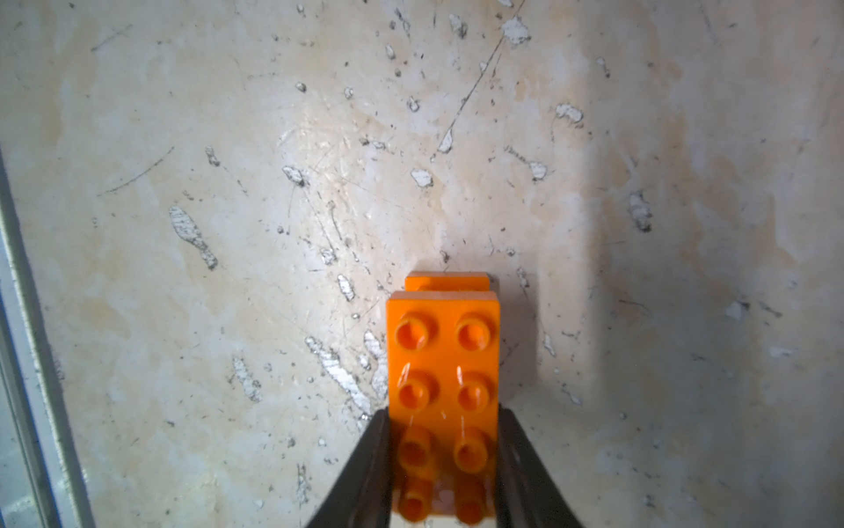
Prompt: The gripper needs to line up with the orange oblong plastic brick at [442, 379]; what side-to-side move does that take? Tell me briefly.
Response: 0.2 centimeters to the right, more or less.

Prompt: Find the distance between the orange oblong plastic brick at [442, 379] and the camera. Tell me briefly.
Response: Somewhere near 7.9 centimeters.

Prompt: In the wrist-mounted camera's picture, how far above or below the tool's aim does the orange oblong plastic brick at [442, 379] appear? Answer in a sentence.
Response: Jog 2.6 centimeters up.

